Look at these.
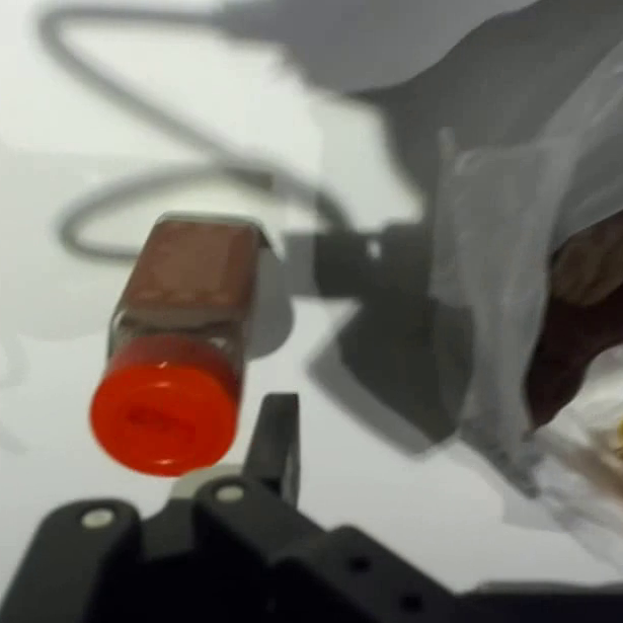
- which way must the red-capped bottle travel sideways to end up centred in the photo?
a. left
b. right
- b
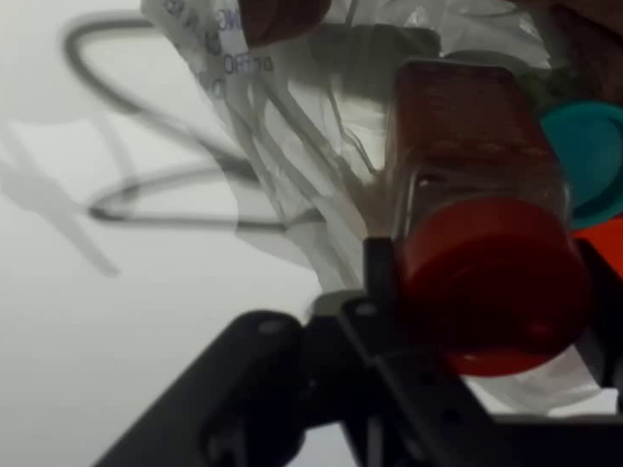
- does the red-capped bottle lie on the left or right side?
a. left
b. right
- b
